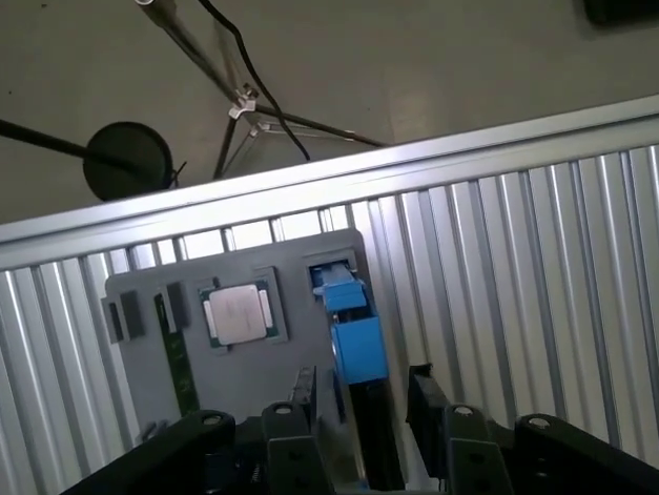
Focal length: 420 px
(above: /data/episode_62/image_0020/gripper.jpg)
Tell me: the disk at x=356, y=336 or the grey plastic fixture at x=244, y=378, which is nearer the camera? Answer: the disk
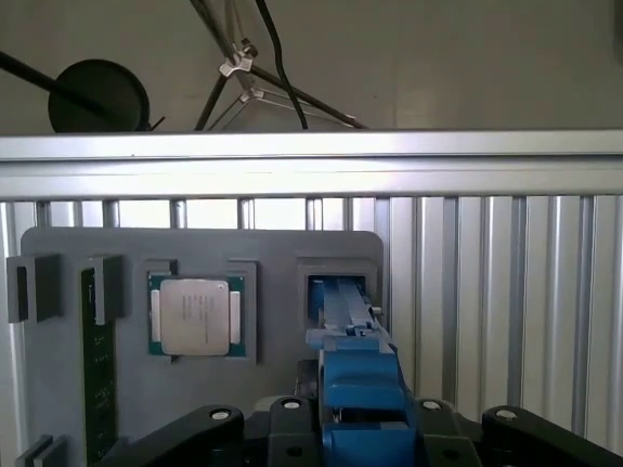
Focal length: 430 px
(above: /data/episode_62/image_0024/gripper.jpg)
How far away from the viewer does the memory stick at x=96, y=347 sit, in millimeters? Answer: ~229 mm
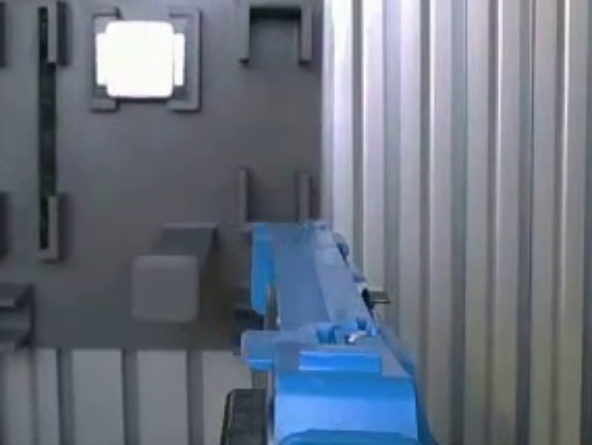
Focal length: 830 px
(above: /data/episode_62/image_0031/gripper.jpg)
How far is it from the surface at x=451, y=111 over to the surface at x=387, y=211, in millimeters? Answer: ~70 mm
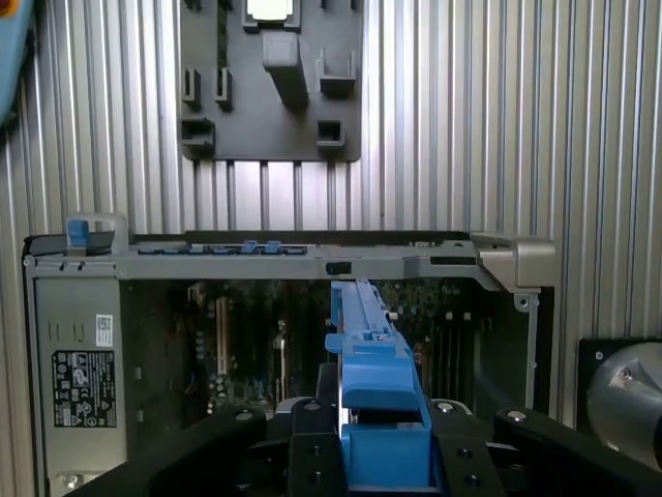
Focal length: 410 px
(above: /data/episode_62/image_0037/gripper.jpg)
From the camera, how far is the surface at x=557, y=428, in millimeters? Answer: ~104 mm
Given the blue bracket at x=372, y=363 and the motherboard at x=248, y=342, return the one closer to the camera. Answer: the blue bracket
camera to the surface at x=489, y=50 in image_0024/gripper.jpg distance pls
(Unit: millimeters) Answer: ~1067 mm
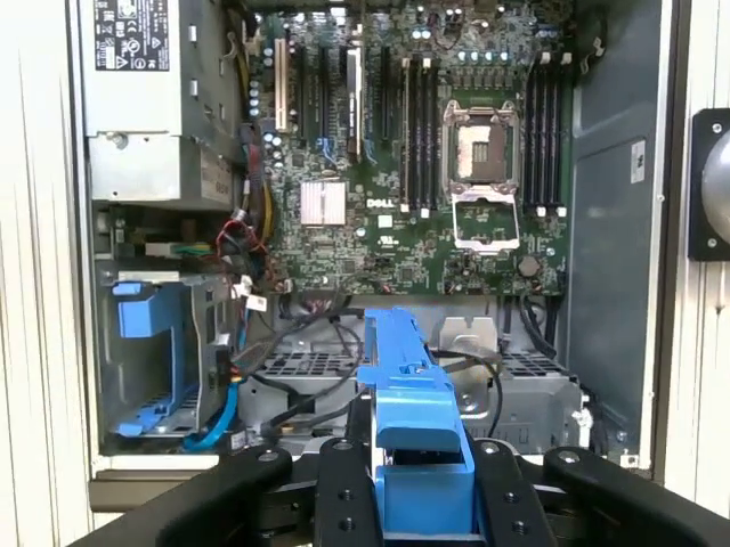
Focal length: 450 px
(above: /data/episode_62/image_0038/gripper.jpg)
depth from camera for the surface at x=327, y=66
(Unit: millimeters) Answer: ~451 mm
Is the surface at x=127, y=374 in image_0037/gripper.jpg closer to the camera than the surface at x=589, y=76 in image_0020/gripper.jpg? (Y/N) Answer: Y
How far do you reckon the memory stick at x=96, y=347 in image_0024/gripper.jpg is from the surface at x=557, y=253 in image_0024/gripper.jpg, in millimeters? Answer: ~270 mm
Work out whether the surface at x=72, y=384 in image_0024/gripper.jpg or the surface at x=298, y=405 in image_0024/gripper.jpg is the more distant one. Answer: the surface at x=72, y=384 in image_0024/gripper.jpg
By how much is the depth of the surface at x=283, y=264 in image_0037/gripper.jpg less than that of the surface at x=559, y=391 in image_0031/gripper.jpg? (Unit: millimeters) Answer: 196 mm
